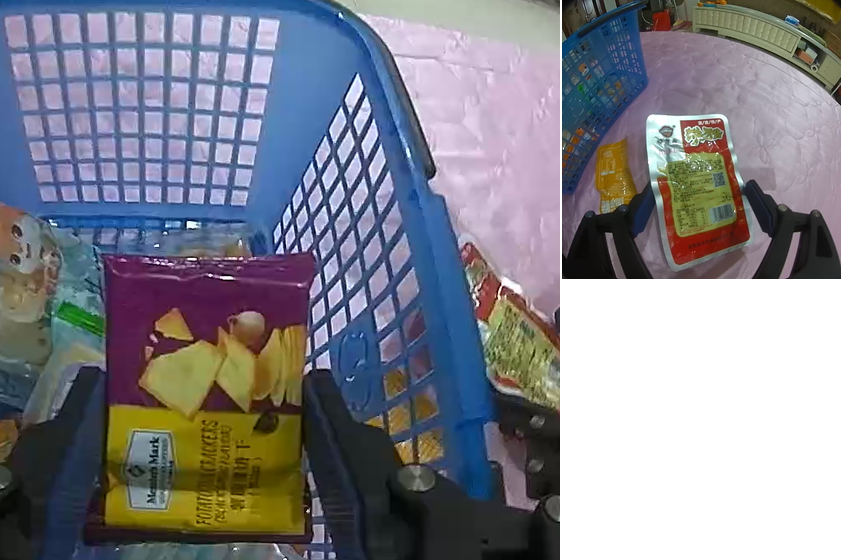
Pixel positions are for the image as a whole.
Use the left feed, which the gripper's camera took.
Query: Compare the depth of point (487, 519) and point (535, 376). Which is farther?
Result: Point (535, 376) is the more distant one.
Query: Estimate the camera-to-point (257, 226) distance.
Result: It's 9.6 inches away.
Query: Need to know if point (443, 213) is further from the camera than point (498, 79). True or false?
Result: False.
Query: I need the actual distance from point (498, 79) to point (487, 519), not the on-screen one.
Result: Estimated: 15.1 inches.
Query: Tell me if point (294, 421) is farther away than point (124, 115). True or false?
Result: False.
